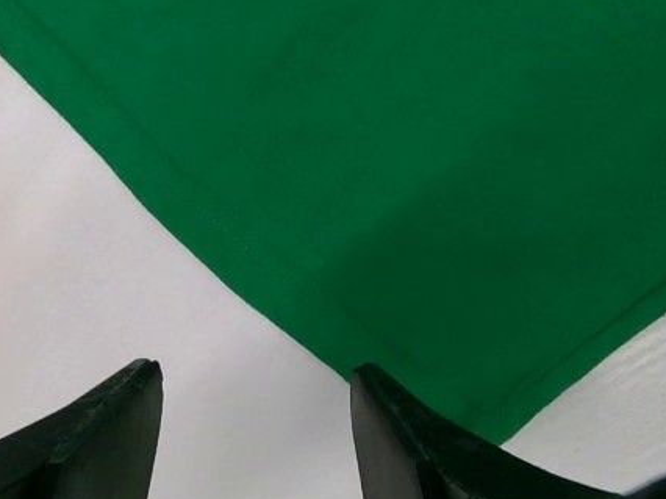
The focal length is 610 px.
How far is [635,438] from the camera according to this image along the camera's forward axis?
0.612ft

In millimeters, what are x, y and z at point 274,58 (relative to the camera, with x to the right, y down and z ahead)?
(-19, -59, 195)

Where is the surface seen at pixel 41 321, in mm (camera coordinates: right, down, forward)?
(-122, 30, 244)

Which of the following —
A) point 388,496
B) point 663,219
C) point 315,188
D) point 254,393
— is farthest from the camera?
point 254,393

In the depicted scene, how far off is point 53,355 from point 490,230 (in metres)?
0.181

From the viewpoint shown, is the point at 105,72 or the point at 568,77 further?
the point at 105,72

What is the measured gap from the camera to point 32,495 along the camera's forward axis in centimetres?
7.2

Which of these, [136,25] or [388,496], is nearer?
[388,496]

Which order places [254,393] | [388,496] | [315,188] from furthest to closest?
[254,393] > [315,188] > [388,496]

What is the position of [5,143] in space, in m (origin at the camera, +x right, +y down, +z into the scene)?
(-0.128, -0.042, 0.231)

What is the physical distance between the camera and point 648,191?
174 mm

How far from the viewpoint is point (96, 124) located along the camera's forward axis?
0.216 meters

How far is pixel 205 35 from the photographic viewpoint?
7.85 inches

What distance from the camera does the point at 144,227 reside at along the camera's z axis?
221mm

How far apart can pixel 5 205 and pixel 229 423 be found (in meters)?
0.126

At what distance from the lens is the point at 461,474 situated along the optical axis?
3.08 inches

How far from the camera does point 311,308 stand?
0.679 ft

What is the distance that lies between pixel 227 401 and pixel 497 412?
9.7cm

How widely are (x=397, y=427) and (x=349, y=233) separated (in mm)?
106

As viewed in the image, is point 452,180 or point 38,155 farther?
point 38,155

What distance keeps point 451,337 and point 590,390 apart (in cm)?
4.3

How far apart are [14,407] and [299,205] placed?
0.547 feet

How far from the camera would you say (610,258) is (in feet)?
0.588
